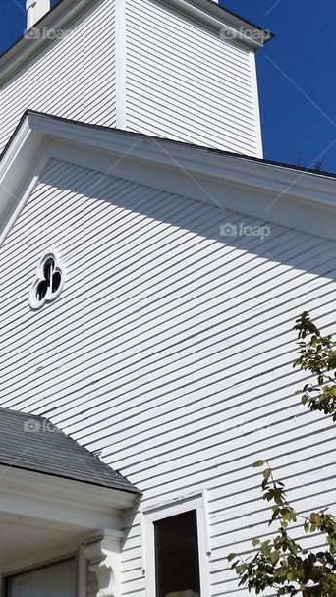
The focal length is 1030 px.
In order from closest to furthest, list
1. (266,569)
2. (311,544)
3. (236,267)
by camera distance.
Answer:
1. (266,569)
2. (311,544)
3. (236,267)

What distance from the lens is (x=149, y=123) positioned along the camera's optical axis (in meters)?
15.3

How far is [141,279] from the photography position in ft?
40.5

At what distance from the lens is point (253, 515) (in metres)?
10.0

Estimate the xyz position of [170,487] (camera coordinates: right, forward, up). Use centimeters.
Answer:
(2, 1101, -193)

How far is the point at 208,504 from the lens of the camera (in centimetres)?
1050

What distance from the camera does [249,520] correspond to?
10.0 meters

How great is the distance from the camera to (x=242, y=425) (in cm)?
1042

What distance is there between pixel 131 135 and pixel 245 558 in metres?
5.13

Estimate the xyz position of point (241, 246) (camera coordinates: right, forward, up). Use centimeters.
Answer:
(78, 1107, 55)

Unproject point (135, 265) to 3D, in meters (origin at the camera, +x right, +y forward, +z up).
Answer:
(-0.40, 12.51, 0.40)

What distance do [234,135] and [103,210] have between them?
4.23 m

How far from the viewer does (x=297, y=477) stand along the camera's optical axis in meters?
9.66

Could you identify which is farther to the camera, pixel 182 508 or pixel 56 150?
pixel 56 150

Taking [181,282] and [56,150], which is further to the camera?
[56,150]

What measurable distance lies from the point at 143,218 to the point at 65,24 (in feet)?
19.9

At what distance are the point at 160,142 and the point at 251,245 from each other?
1.87 m

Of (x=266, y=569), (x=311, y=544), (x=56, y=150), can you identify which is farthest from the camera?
(x=56, y=150)

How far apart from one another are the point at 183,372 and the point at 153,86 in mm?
6000

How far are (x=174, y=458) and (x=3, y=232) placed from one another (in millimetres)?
5574

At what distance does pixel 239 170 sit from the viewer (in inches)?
428

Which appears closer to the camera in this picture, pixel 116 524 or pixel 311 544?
pixel 311 544

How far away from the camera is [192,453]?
35.7 feet
